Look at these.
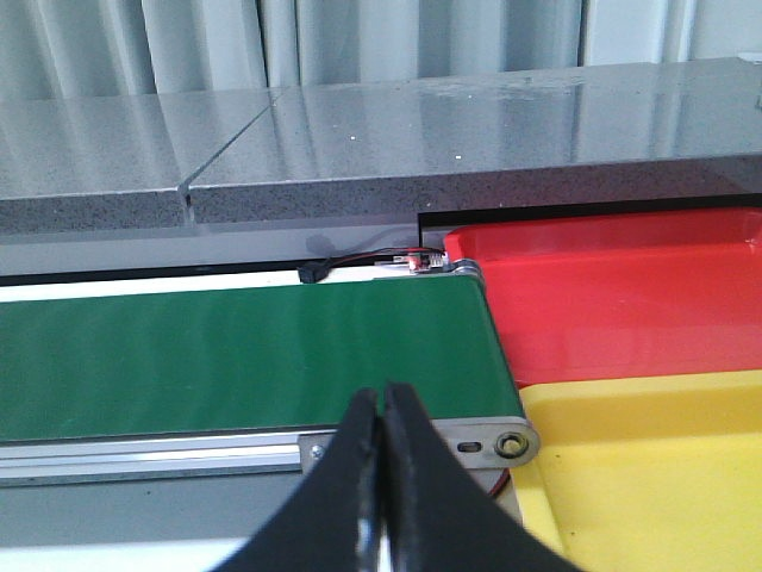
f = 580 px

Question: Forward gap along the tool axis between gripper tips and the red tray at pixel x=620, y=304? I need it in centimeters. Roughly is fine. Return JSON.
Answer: {"answer_cm": 34}

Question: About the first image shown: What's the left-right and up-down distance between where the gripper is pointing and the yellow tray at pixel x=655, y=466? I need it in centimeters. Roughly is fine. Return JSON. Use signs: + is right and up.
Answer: {"right_cm": 15, "up_cm": -14}

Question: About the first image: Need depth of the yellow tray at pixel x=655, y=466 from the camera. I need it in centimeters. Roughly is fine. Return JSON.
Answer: {"answer_cm": 32}

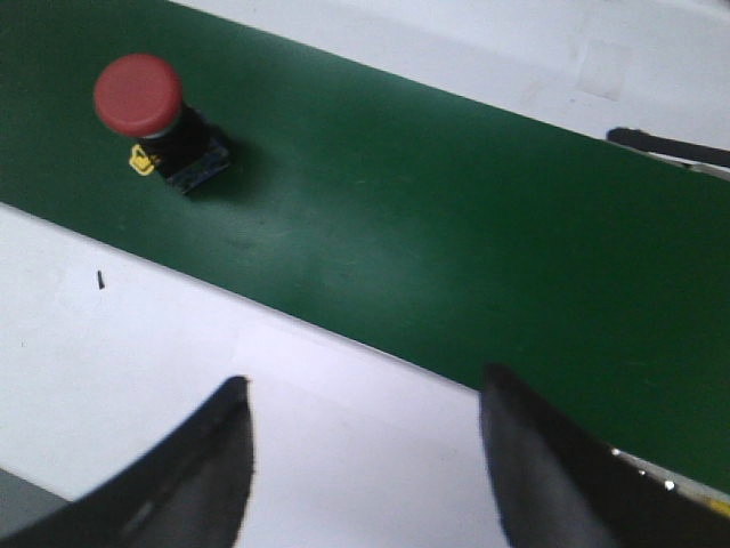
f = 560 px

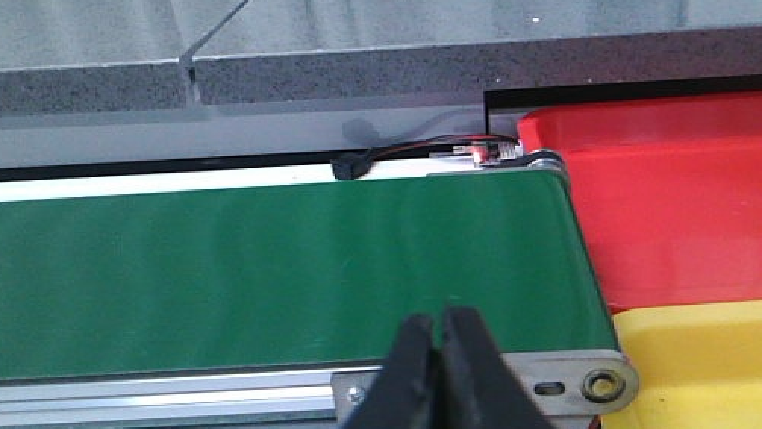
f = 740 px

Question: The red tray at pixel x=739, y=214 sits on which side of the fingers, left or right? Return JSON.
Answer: {"answer": "right"}

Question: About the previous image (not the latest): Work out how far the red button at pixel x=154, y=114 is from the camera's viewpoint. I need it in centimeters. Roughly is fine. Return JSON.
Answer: {"answer_cm": 23}

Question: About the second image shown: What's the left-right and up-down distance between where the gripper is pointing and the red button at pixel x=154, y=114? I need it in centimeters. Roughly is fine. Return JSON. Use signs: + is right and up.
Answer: {"right_cm": -9, "up_cm": 5}

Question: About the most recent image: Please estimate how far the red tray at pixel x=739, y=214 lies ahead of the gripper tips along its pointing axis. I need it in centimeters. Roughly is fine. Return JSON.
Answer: {"answer_cm": 34}

